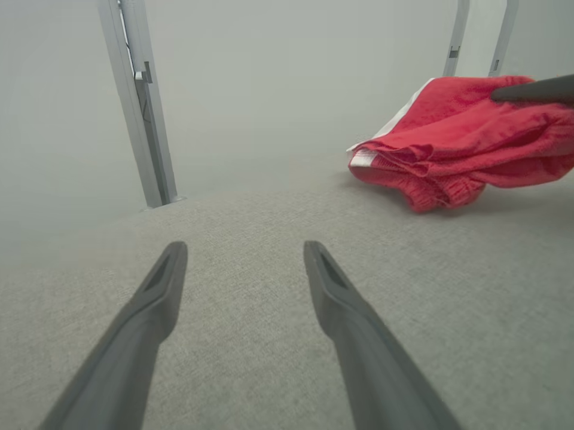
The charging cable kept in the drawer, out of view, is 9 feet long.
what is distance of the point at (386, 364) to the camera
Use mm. Roughly 62 mm.
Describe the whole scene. A crumpled piece of red fabric with a white edge is on the right side of a pale grey surface, with a dark tool tip reaching it from the right. Two grey gripper fingers extend up from the bottom of the view, with nothing between them. Behind the surface are a plain pale backdrop and upright metal posts.
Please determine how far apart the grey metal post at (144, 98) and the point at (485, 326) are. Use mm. Estimated: 571 mm.
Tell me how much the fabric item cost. I can't tell what the fabric item cost from the photo.
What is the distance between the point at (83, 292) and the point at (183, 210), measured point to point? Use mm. The distance is about 127 mm.
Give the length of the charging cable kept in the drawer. The charging cable kept in the drawer is 9 feet long.
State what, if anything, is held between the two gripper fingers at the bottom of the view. Nothing is held between the two fingers at the bottom of the view.
